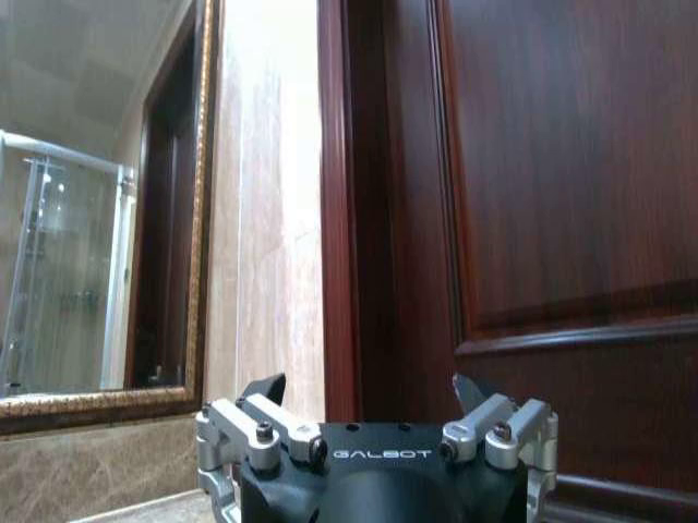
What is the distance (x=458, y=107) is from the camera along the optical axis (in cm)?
60.5

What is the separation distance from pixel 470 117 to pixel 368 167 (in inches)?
7.33

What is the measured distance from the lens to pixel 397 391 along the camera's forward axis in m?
0.614

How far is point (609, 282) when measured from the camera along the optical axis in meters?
0.419

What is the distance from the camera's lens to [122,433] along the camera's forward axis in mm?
705

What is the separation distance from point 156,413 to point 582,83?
87.6cm

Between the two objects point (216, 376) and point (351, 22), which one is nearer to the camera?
point (351, 22)

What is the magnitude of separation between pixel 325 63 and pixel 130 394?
62.2cm

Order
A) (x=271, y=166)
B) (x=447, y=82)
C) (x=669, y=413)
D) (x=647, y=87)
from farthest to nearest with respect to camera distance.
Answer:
(x=271, y=166) → (x=447, y=82) → (x=647, y=87) → (x=669, y=413)

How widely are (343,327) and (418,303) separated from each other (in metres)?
0.135

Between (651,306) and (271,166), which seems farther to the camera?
(271,166)

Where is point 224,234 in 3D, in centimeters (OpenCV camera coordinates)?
(-33.6, -6.0, 93.0)

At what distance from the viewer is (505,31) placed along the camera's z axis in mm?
557

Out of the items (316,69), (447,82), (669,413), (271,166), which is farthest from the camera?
(271,166)

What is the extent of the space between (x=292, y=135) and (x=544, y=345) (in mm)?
621

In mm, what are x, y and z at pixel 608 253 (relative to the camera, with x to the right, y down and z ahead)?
(304, -10, 423)

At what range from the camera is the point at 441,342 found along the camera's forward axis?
0.576 m

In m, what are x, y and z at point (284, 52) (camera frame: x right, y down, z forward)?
(-0.176, -0.408, 0.912)

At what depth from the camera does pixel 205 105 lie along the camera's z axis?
88.9 centimetres

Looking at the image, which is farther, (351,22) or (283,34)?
(283,34)

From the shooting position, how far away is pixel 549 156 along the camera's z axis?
0.487 m

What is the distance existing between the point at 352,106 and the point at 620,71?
39.8cm

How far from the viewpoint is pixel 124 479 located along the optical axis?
27.36 inches
